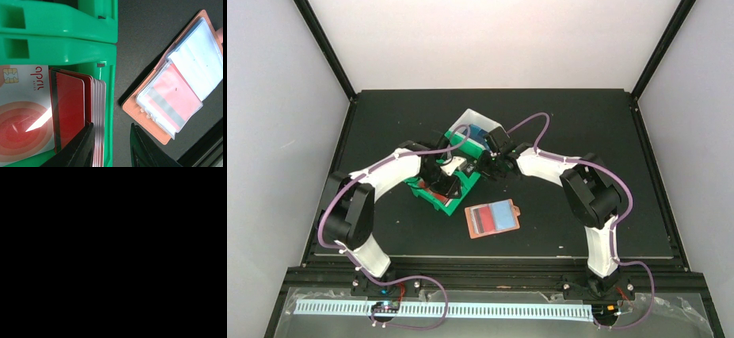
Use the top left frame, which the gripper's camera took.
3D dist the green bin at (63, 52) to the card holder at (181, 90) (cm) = 16
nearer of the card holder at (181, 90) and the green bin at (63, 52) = green bin
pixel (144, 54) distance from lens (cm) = 15
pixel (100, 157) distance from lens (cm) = 10
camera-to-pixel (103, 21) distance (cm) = 8
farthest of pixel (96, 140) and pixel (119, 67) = pixel (119, 67)
